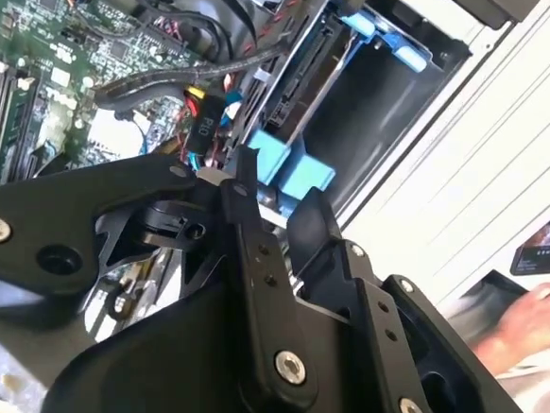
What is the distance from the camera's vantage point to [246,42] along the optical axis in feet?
0.99

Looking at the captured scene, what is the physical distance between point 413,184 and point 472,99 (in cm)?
9.7

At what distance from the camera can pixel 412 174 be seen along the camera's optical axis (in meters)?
0.39

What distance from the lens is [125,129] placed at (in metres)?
0.33

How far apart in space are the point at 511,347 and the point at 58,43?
76.1 cm

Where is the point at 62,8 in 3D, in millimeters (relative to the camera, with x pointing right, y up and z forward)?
(-166, 155, 282)

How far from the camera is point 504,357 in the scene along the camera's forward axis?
25.30 inches

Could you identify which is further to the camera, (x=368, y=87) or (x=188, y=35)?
(x=188, y=35)

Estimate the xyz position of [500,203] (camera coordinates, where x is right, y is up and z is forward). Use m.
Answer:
(0.241, 0.003, 0.404)

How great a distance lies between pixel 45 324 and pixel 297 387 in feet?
0.15

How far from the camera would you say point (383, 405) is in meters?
0.07

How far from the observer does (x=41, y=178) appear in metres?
0.08

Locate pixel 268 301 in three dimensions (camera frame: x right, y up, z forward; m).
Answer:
(-0.001, -0.020, 0.079)

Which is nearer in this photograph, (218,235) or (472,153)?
(218,235)

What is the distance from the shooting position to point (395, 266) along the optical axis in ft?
1.47

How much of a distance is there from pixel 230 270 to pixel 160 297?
17.9cm

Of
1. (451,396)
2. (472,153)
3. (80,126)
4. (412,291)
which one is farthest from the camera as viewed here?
(472,153)

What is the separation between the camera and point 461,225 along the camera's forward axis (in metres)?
0.42

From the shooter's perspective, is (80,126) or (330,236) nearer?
(330,236)

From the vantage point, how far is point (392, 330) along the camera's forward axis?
0.301ft

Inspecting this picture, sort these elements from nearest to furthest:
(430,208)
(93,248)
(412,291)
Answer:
(93,248)
(412,291)
(430,208)

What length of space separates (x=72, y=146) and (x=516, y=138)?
423mm

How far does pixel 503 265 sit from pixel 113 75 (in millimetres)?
604
